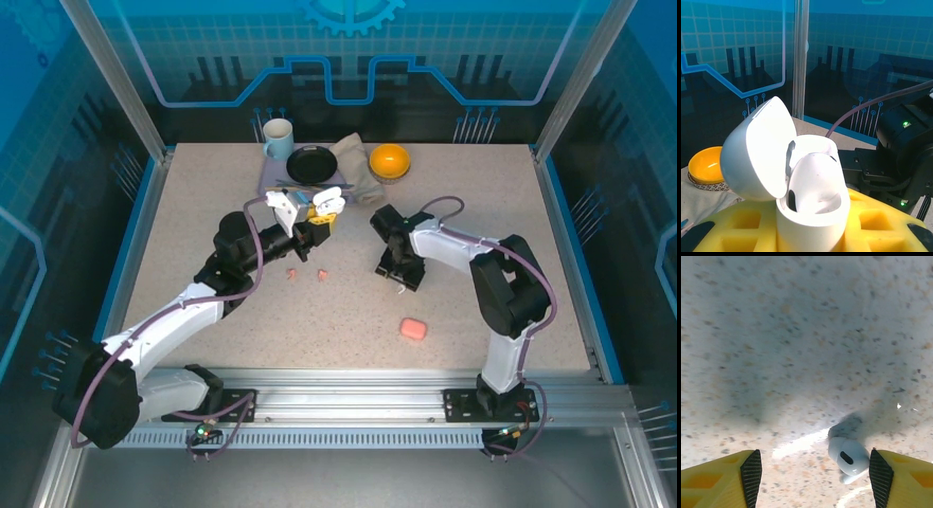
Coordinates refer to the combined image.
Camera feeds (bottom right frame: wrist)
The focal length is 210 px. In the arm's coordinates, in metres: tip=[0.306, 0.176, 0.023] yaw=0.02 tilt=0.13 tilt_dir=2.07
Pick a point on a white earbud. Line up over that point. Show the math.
White earbud: at (849, 457)
Where the gripper would land: (816, 440)
Gap right in the image ≈ 0.016 m
Gap up in the image ≈ 0.000 m
Image right, in the arm's axes = (cos(yaw), sin(yaw)) = (cos(0.02), sin(0.02)) = (1.000, 0.020)
Image up, in the arm's axes = (-sin(yaw), cos(yaw)) = (-0.020, 1.000)
Move = gap right × image right + gap up × image up = 0.016 × (1.000, 0.020) + 0.000 × (-0.020, 1.000) = (0.016, 0.000) m
Goal = tip + move = (0.306, 0.176) + (0.016, 0.000) = (0.322, 0.176) m
Length of the move = √(0.016² + 0.000²) = 0.016 m
Lined up to begin with (within 0.02 m)? 0.016 < 0.02, so yes
